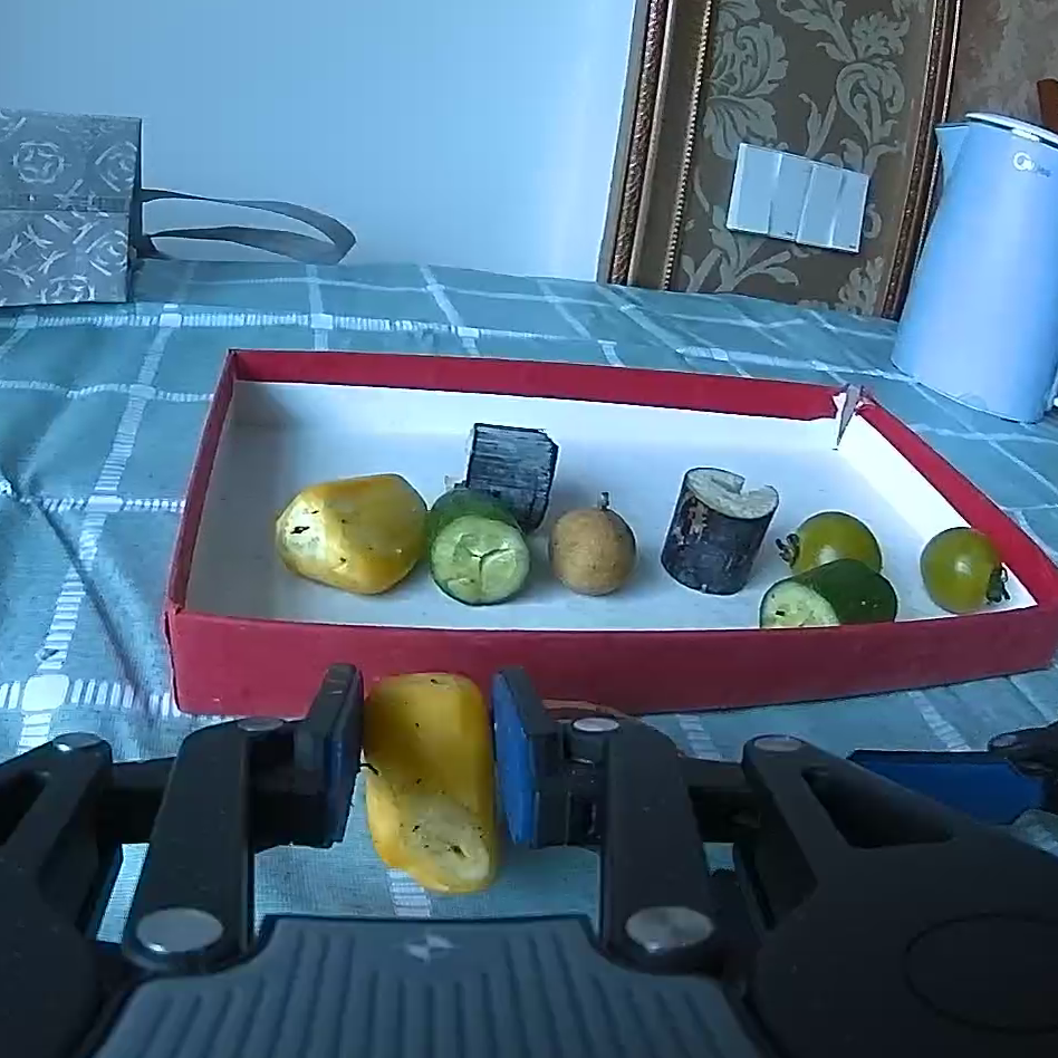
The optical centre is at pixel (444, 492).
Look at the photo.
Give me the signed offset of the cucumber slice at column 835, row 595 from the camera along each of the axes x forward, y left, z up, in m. 0.233, -0.125, -0.034
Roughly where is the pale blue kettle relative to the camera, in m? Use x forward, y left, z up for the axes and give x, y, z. 0.536, -0.438, 0.118
